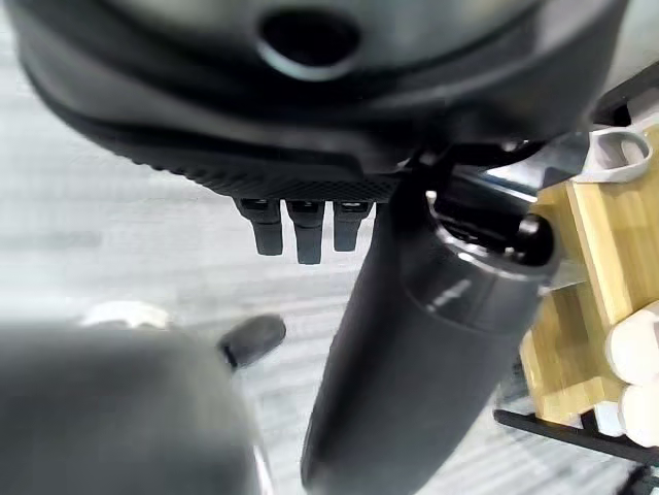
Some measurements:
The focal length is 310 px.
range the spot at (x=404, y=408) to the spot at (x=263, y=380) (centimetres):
55.7
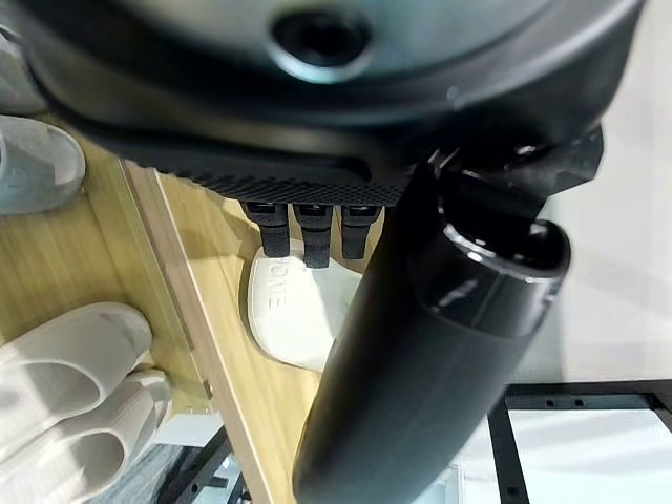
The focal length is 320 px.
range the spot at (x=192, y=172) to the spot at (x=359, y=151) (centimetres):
3.6
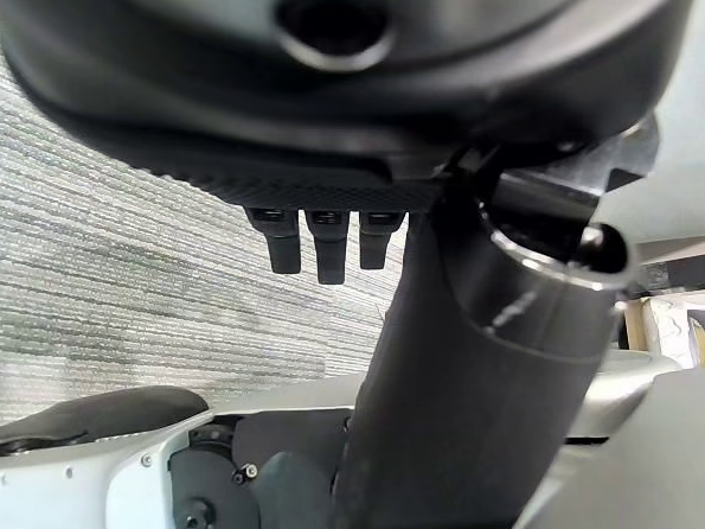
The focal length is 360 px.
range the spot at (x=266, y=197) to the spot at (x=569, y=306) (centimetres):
6.1
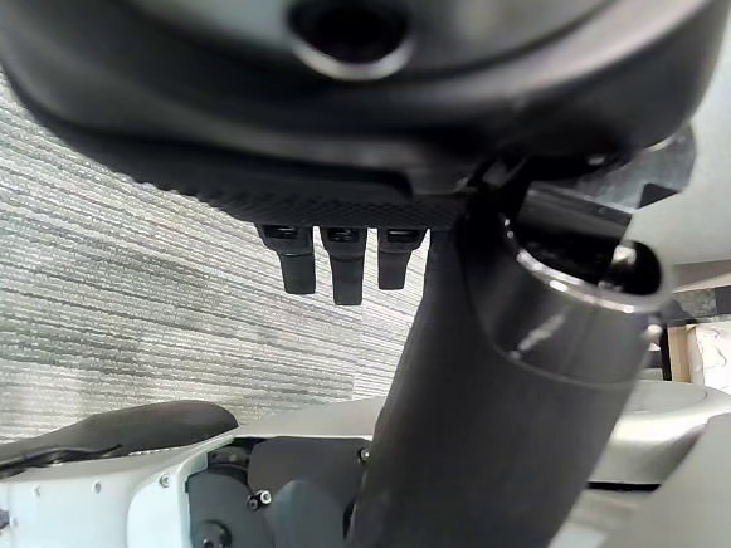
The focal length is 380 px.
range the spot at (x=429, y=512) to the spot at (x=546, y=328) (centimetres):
4.9
